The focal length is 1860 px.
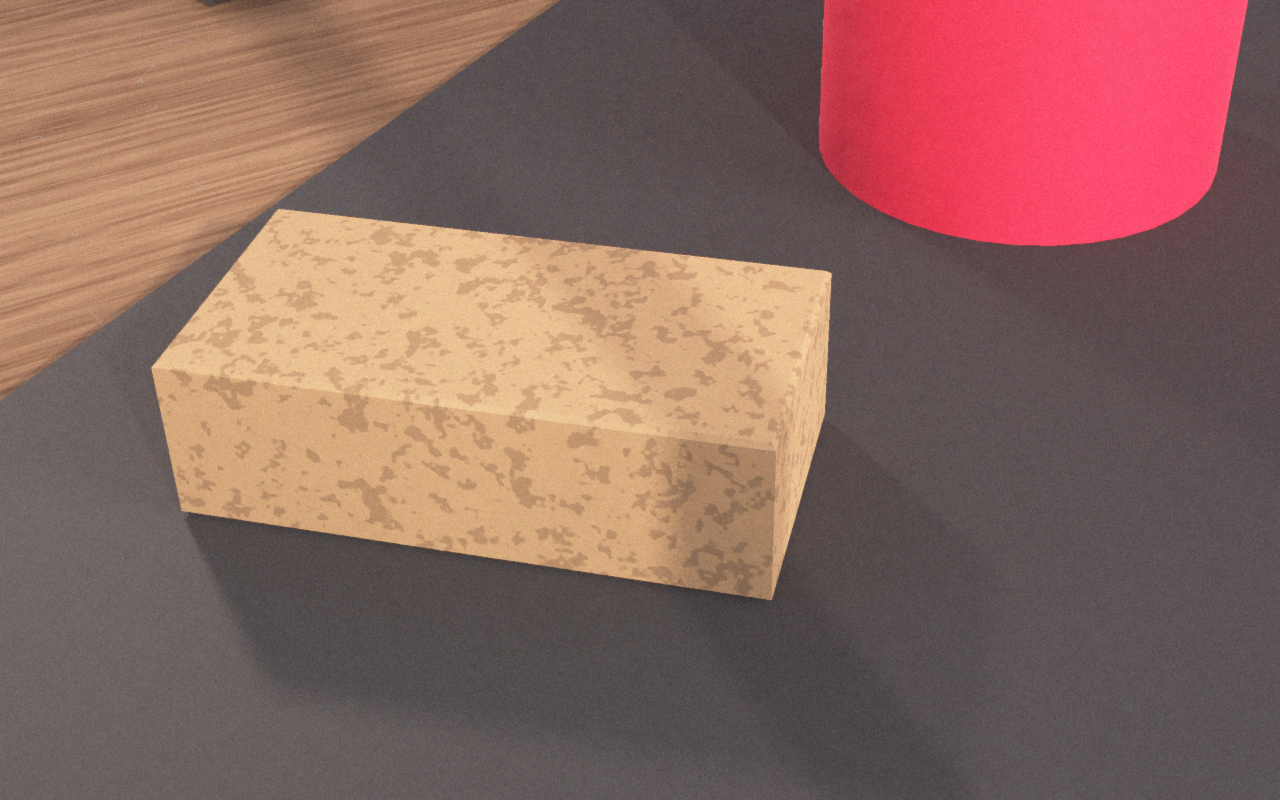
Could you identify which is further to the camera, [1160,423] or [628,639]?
[1160,423]

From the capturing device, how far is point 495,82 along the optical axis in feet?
1.328

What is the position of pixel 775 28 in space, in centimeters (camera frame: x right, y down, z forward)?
(3.1, -8.5, 42.4)

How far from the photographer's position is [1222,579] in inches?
10.63

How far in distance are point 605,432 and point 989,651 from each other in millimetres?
61

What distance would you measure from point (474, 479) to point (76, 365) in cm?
9.2

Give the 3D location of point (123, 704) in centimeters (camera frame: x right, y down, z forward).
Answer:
(-7.0, 4.1, 25.4)

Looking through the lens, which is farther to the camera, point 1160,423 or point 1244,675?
point 1160,423

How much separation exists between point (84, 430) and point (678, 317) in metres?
0.102

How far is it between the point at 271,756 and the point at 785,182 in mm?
169

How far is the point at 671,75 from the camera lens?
15.98 inches

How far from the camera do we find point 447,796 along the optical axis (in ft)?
0.785

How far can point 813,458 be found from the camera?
29.5cm

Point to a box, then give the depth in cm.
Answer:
(504, 398), 26.1 cm

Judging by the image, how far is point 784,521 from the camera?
10.63 inches

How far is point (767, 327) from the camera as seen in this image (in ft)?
0.900

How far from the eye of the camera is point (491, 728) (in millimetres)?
249

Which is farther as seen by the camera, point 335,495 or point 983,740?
point 335,495
